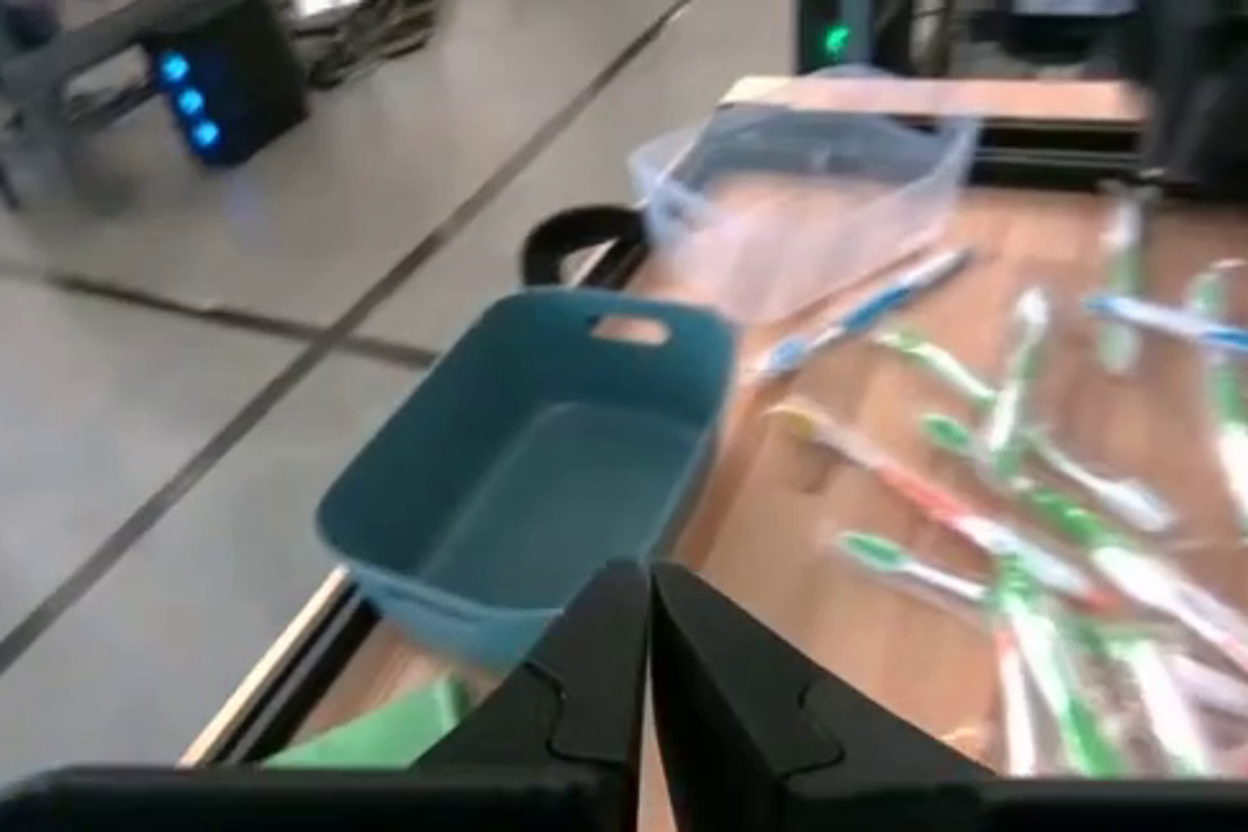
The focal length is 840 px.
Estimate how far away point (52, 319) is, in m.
2.604
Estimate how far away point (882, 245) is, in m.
0.542
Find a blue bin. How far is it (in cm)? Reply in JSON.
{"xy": [522, 478], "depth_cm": 47.3}
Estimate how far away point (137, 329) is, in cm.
245.4
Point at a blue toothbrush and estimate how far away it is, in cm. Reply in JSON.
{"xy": [784, 358], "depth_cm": 50.4}
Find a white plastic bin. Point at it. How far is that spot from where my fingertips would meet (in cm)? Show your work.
Where the fingertips would meet: at (647, 614), depth ~ 11.0 cm
White plastic bin: at (797, 196), depth ~ 63.7 cm
Forward = object depth - fingertip depth = 63.7 - 11.0 = 52.7 cm
Right of the fingertips ~ 16.4 cm
Down from the fingertips ~ -22.8 cm
Total distance = sqrt(forward**2 + right**2 + down**2) = sqrt(52.7**2 + 16.4**2 + (-22.8)**2) = 59.7 cm
